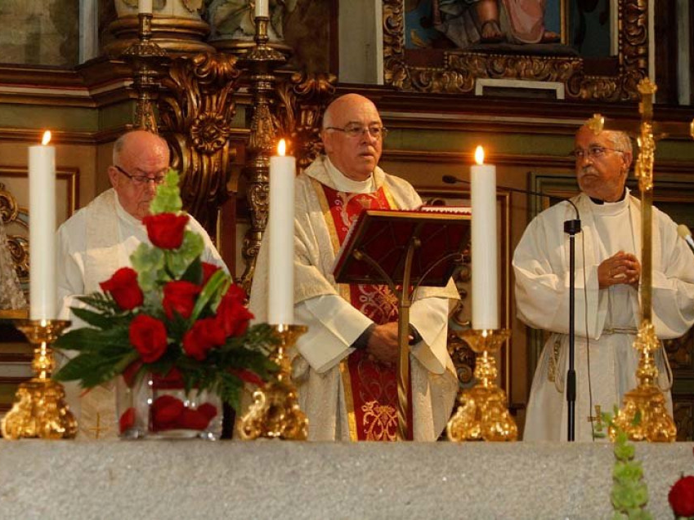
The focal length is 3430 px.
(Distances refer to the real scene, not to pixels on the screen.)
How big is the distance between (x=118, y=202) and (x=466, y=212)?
2443 millimetres

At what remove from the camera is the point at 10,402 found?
15.8 m

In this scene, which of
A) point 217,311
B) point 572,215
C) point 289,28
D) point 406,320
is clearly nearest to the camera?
point 217,311

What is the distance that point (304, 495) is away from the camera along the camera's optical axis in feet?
22.8

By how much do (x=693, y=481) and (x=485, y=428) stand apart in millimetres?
1754

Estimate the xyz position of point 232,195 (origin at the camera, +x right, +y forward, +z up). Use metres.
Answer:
(-0.53, 15.88, 0.30)

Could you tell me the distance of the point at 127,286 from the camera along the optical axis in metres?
7.05

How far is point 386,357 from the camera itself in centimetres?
1254

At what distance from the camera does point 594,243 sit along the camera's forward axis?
15.0m

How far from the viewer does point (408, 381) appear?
11571 millimetres

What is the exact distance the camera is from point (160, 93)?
15326 mm

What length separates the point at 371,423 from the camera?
1292 cm

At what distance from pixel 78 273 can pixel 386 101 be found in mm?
5810

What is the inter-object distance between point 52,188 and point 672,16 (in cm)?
1253

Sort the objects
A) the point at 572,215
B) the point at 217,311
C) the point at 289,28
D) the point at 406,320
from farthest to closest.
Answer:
the point at 289,28 > the point at 572,215 > the point at 406,320 > the point at 217,311

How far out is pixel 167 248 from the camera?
7054 mm

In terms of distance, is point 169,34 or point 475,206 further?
point 169,34

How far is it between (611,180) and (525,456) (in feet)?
25.9

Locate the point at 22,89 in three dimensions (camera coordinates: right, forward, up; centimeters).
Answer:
(-159, 1684, 84)

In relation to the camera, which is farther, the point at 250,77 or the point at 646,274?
the point at 250,77

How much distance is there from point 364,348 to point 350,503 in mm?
5605

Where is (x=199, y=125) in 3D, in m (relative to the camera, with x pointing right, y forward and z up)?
(-0.66, 15.29, 0.60)
